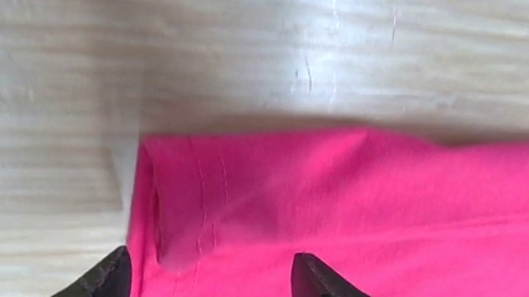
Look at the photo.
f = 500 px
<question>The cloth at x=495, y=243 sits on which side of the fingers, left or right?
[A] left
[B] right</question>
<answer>B</answer>
